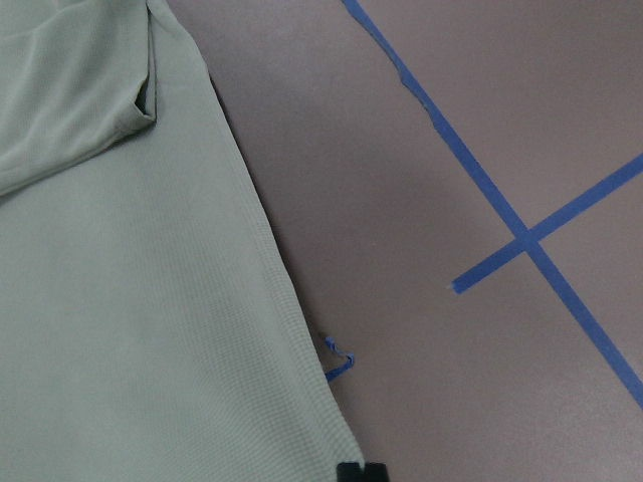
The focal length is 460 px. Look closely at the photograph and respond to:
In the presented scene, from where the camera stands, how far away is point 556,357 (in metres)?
0.300

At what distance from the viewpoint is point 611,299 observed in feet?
0.984

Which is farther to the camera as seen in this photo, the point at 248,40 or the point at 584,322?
the point at 248,40

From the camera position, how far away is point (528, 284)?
12.12 inches

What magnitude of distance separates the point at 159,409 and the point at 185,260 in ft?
0.327

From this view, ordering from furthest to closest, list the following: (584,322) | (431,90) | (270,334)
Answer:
(431,90) > (584,322) > (270,334)

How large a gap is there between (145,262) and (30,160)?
0.425ft

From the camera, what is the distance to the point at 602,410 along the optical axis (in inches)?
11.53

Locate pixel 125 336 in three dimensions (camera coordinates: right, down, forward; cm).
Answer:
(-13.7, 6.7, 32.1)

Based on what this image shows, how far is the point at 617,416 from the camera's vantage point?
0.291 m

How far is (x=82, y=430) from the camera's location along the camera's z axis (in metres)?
0.316

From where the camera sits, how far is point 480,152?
32.2 centimetres

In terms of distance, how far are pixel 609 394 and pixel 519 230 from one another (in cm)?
11.7

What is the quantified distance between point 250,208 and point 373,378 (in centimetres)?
14.5

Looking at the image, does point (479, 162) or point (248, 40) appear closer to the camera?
point (479, 162)

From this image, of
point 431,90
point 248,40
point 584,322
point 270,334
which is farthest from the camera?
point 248,40

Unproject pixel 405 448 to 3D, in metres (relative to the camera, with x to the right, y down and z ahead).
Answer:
(0.054, 0.137, 0.305)

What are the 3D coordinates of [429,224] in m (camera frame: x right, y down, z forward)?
(0.074, -0.010, 0.321)

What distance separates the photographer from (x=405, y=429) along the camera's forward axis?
12.06 inches

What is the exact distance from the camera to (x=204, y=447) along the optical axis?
0.268m

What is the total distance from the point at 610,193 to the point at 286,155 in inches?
8.73

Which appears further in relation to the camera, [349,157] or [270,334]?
[349,157]

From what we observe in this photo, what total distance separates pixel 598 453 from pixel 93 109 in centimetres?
42.8
